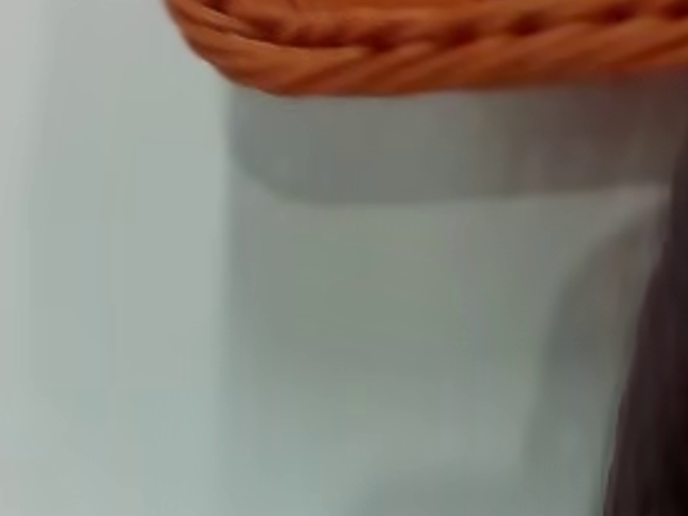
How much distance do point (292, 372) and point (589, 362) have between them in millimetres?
78

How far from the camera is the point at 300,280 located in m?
0.39

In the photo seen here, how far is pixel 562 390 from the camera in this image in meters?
0.35

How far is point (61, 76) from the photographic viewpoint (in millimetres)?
441

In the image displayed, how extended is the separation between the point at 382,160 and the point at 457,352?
0.05 m

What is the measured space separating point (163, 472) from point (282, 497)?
1.49 inches

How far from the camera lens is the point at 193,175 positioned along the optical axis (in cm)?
40.8

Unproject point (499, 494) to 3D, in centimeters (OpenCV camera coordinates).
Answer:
(3.7, 5.6, 35.6)

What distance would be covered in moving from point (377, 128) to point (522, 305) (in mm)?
60

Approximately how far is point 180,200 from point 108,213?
2.6 cm

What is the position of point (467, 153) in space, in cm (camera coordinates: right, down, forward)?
(2.9, -2.5, 36.8)

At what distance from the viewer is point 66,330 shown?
42.5 cm

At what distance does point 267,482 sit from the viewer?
1.261ft

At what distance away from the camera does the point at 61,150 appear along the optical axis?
436 mm

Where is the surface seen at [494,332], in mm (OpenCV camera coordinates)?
(35, 18, 358)

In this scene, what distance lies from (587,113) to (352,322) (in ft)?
0.25

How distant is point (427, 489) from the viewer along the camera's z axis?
364 millimetres

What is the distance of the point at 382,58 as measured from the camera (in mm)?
282
